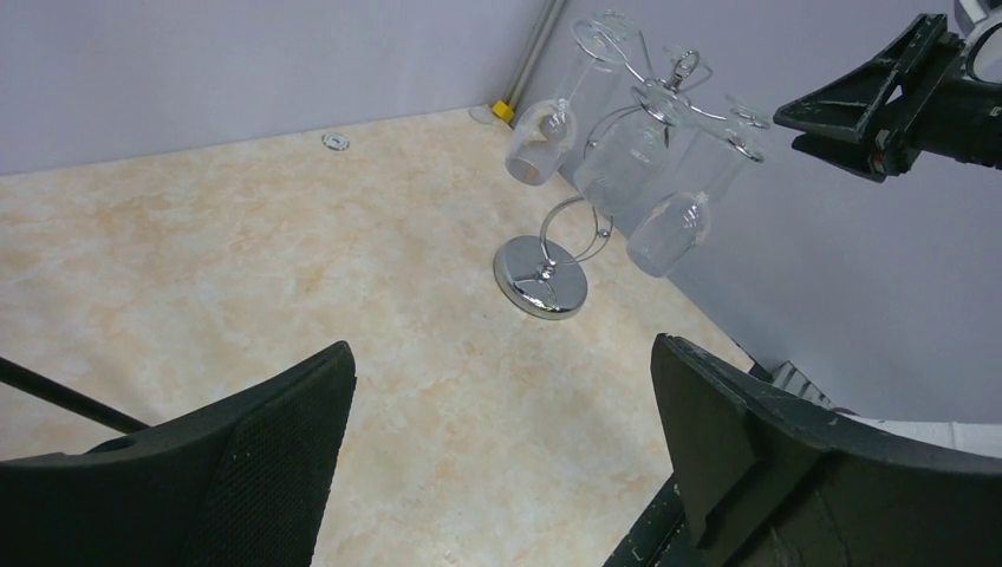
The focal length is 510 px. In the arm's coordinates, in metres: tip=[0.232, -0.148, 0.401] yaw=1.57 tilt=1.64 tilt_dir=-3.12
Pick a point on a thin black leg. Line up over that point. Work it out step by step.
Thin black leg: pixel (64, 395)
Going straight down, the gripper lands: below the image
Gap right in the image ≈ -0.222 m
Gap up in the image ≈ 0.099 m
Image right, in the arm's axes = (cos(yaw), sin(yaw)) = (cos(1.57), sin(1.57)) = (0.001, 1.000)
Image up, in the arm's axes = (-sin(yaw), cos(yaw)) = (-1.000, 0.001)
Move = gap right * image right + gap up * image up = -0.222 * (0.001, 1.000) + 0.099 * (-1.000, 0.001) = (-0.099, -0.222) m
Target = tip + move = (0.232, -0.148) + (-0.099, -0.222) = (0.133, -0.370) m
Length of the move = sqrt((-0.099)^2 + (-0.222)^2) = 0.243 m
Already lined up (within 0.02 m)? 0.243 >= 0.02, so no
